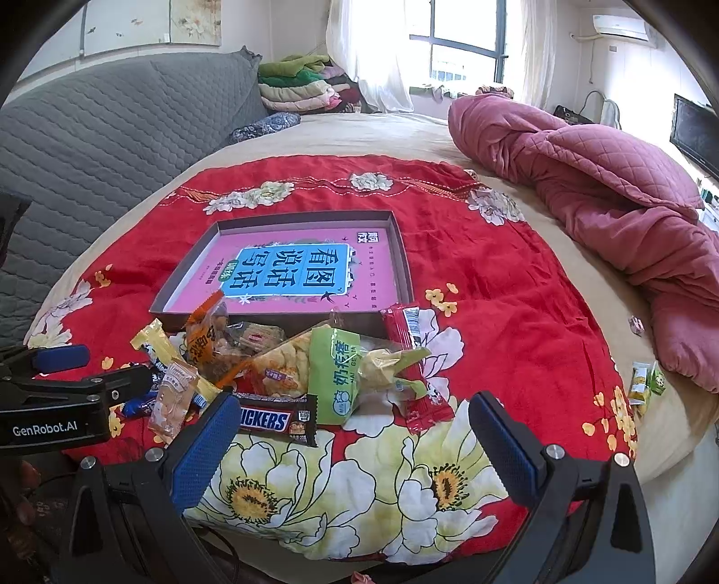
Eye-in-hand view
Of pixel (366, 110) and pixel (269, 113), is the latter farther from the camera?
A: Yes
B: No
B

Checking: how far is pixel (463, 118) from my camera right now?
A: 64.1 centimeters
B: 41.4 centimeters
A

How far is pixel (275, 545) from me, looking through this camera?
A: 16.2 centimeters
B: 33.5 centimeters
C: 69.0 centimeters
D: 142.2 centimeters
A

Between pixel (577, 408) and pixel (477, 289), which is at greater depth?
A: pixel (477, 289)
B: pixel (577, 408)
A

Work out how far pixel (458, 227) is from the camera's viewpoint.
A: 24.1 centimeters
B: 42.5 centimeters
B

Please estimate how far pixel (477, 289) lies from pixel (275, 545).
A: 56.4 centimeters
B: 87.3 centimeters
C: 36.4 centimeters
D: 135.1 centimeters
C

